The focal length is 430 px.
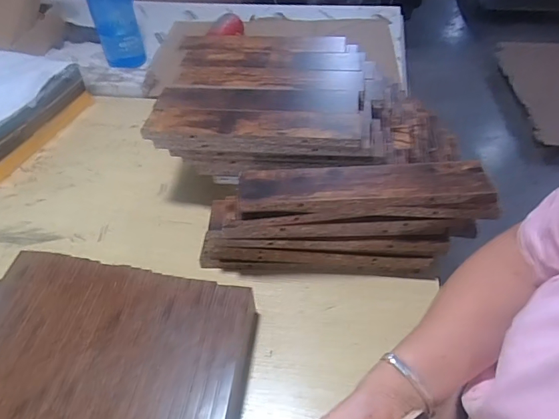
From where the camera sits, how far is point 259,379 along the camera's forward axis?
52.6 cm

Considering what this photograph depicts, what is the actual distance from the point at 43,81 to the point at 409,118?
731 millimetres

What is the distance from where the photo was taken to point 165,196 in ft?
2.565

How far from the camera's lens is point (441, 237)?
0.579 m

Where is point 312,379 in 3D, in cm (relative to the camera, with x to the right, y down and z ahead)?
(4.1, 20.9, 53.2)

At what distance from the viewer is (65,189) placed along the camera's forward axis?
2.683ft

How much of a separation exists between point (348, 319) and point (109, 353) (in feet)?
0.988

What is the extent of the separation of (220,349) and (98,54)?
1033mm

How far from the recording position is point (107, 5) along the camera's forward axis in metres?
1.063

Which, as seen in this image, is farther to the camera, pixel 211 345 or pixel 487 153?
pixel 487 153

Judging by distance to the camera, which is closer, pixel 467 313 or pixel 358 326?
pixel 467 313

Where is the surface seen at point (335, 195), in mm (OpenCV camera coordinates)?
(69, -18, 534)

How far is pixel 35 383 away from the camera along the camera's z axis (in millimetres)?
485

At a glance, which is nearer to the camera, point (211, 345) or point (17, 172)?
point (211, 345)

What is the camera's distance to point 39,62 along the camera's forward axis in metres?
0.932

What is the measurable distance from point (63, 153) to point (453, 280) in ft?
2.628

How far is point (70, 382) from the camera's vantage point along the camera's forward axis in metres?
0.482

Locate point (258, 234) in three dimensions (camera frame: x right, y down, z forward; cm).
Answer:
(-2.9, 3.4, 58.8)

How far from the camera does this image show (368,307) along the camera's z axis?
1.958 ft

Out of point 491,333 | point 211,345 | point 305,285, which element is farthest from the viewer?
point 305,285

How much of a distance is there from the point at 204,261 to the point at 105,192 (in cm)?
28.9

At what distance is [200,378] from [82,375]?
5.22 inches

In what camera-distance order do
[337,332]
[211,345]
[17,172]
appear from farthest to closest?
[17,172], [337,332], [211,345]
